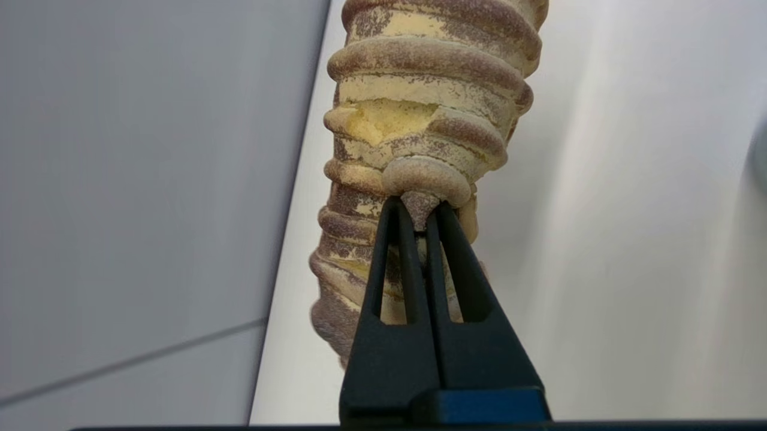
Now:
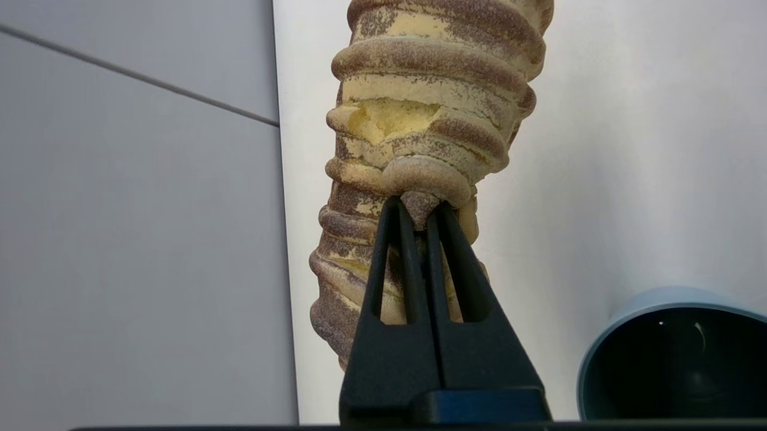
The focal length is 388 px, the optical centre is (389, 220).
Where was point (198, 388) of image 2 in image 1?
[197, 82]
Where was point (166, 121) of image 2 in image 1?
out of view
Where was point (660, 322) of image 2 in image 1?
out of view
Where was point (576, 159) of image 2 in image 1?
out of view
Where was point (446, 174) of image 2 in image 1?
moved
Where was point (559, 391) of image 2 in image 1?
[654, 193]
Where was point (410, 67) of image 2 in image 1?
moved
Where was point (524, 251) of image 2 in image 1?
[679, 24]
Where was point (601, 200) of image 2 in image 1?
out of view
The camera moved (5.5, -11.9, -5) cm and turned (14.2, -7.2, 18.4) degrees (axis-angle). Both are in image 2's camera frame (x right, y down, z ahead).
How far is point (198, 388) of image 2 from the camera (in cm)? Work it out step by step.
Match in image 1: (197, 82)
Lens distortion: small
Without the rotation = (197, 82) rotated by (-14.2, 7.2, -18.4) degrees = (244, 240)
Disparity in y = 240 − 388 = -148 px
Pixels from centre = 240 − 220 = 20 px
Depth = (focal length × move down − pixels from centre × move ahead) / disparity = (388 × (-11.9) − 20 × (-5)) / (-148) = (-4617.2 − (-100)) / (-148) = -4517.2 / (-148) = 30.5 cm
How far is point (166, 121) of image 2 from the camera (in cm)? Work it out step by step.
Match in image 1: out of view, so can't triangulate
Depth ≈ 31.1 cm
